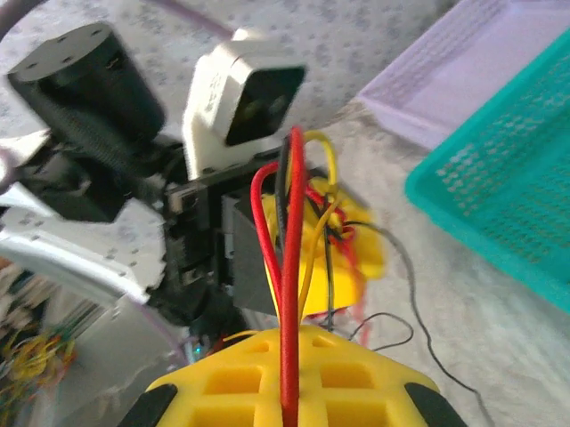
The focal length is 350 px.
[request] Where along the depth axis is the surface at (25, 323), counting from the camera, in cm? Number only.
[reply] 106.9
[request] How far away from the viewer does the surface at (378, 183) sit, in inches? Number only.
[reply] 21.8
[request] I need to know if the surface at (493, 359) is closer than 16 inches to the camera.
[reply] Yes
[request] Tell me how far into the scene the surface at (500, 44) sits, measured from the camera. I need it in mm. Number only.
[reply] 576
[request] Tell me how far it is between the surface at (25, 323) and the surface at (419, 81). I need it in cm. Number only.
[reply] 128.0
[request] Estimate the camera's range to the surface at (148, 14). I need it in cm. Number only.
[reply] 59.6
